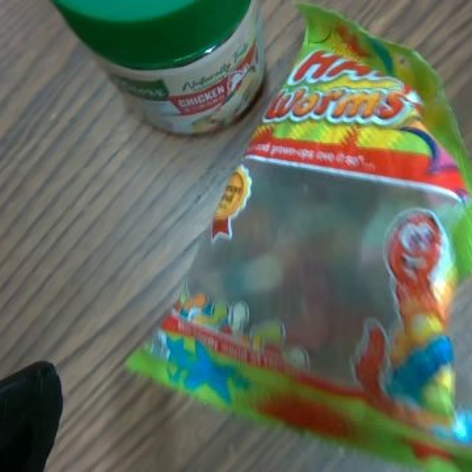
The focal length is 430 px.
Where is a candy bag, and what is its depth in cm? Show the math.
Position in the image: (302, 338)
Opposite edges: (312, 431), (457, 127)
Span in pixels = √((457 − 312)² + (431 − 127)²) = 337 px
Physical span ≈ 10.9 cm
Distance from the camera = focal length × physical span / span in pixels = 430 × 10.9 / 337 = 13.9 cm
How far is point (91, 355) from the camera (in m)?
0.184
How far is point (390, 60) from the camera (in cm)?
14.8
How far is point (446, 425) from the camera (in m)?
0.119
